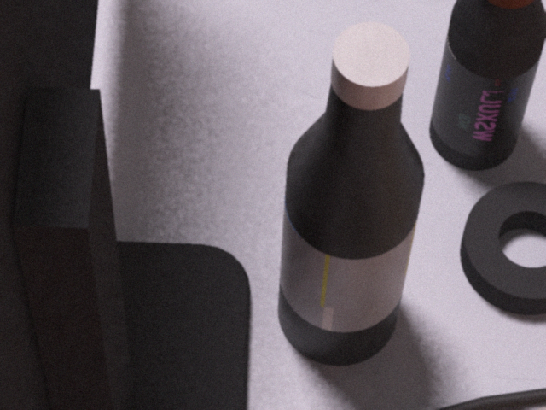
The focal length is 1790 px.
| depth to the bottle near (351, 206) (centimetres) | 75.1 |
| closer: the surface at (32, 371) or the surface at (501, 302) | surface at (32, 371) |
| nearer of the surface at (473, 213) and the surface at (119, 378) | surface at (119, 378) |
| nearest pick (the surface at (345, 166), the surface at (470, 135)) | surface at (345, 166) |
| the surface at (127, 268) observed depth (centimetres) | 89.4 |
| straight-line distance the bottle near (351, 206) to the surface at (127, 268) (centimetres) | 18.0 |
